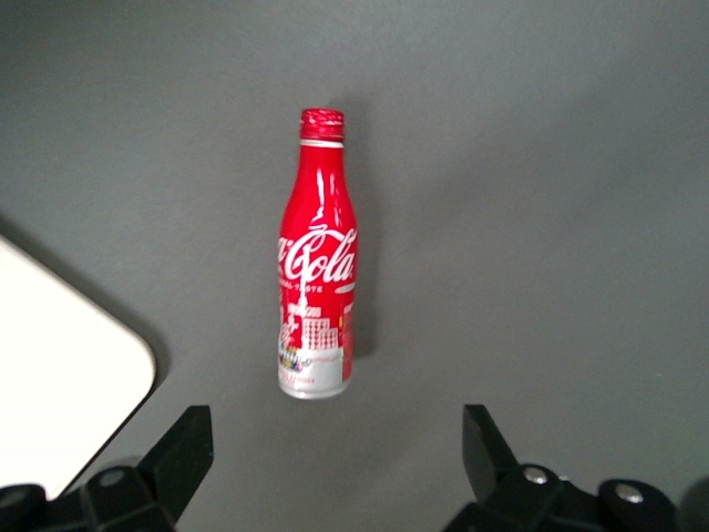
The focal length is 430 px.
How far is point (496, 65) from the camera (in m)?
0.285
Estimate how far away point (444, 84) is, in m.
0.287
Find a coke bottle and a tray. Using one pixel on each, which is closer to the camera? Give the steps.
Coke bottle: at (317, 261), depth ~ 26.1 cm
Tray: at (55, 355), depth ~ 31.8 cm
Depths: 26.1 < 31.8
Answer: coke bottle
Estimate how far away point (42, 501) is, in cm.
9.4
